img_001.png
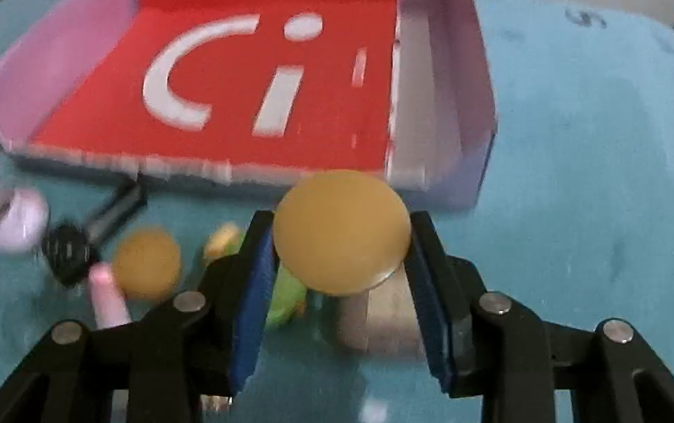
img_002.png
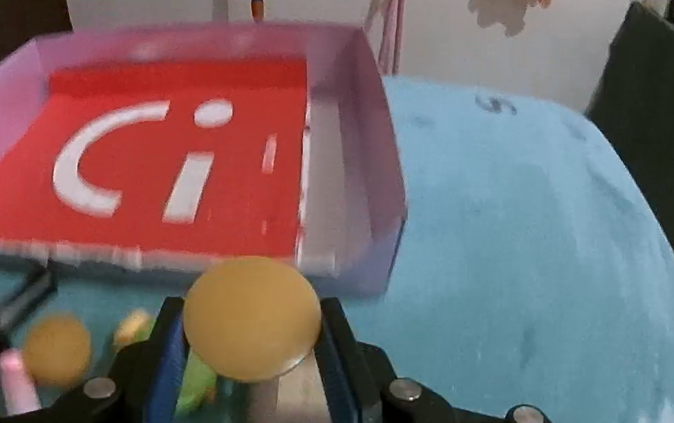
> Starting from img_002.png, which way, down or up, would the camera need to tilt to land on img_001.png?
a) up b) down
b
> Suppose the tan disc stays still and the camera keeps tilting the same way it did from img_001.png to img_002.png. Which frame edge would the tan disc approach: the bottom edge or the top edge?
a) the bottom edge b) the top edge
a
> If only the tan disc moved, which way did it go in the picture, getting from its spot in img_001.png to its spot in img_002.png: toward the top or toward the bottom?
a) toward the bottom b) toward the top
a
